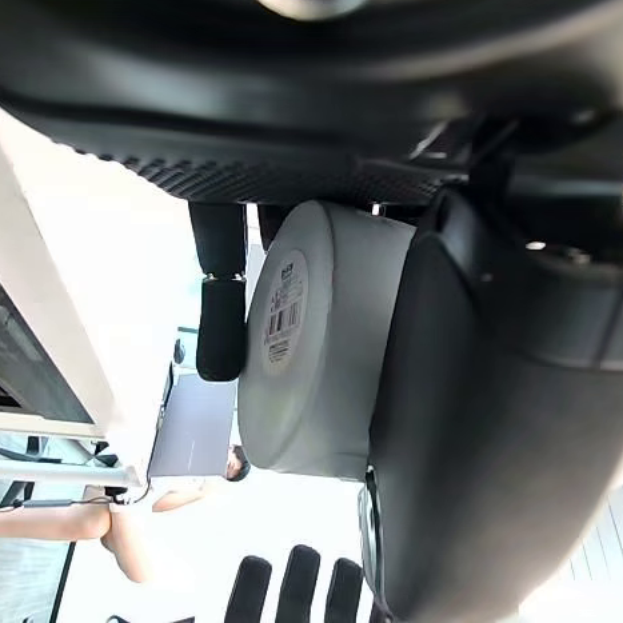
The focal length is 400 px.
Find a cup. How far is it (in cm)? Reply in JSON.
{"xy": [315, 344], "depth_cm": 7.7}
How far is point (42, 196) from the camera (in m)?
0.210
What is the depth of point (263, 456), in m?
0.091
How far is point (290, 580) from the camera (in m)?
0.200
